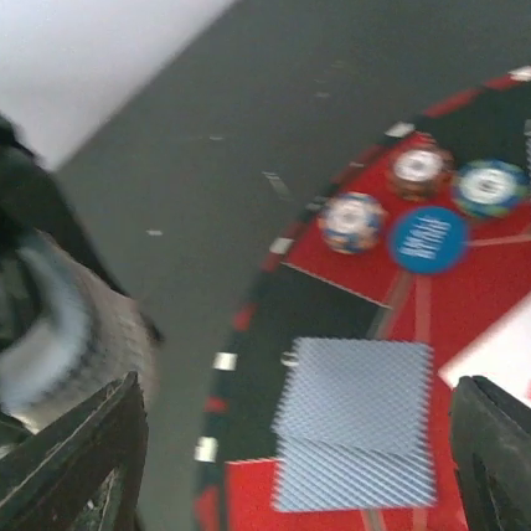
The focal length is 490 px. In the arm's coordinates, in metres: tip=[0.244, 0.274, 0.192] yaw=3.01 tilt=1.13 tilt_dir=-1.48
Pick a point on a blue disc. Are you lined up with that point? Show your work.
Blue disc: at (431, 236)
Spot straight below the gripper: (461, 509)
Error right in the image: about 0.012 m (measured parallel to the ground, though from here the point appears left of the landing spot)
Error up in the image: about 0.152 m
Image right, in the arm's axes = (cos(yaw), sin(yaw)) = (cos(3.01), sin(3.01)) = (-0.991, 0.131)
Image up, in the arm's axes = (-sin(yaw), cos(yaw)) = (-0.131, -0.991)
Move = error right * image right + error up * image up = 0.012 * (-0.991, 0.131) + 0.152 * (-0.131, -0.991) = (-0.032, -0.149) m
New position = tip + move = (0.244, 0.274) + (-0.032, -0.149) = (0.212, 0.125) m
Length of the move = sqrt((-0.032)^2 + (-0.149)^2) = 0.152 m
Lined up (within 0.02 m)? 0.152 >= 0.02, so no
